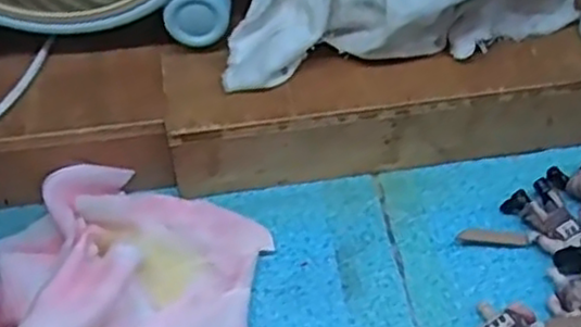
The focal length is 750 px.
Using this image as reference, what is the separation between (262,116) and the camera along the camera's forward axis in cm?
45.0

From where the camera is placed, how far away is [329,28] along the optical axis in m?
0.47

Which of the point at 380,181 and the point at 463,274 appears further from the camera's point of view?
the point at 380,181

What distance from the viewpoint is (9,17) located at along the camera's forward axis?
46.6 centimetres

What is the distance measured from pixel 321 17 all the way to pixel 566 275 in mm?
212

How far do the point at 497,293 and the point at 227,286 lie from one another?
159mm

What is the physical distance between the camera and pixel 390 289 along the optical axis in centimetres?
44.2

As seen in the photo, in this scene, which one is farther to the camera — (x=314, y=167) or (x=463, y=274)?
(x=314, y=167)

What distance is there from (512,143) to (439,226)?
0.279ft

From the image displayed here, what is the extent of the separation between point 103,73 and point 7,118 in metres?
0.06

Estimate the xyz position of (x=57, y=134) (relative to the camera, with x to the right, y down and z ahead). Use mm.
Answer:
(-137, -17, 453)

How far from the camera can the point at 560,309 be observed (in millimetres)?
421

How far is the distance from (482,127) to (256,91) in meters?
0.15

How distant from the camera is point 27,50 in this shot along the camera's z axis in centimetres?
50.1

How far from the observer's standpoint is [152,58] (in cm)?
49.5

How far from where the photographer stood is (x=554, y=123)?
491 millimetres

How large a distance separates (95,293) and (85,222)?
5.3 centimetres

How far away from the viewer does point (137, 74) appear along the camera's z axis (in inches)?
19.00

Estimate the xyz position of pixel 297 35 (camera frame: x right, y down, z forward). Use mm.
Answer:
(4, -79, 467)

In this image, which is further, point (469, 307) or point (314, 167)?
point (314, 167)

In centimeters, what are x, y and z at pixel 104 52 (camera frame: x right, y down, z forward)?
(-11.8, -7.1, 49.2)
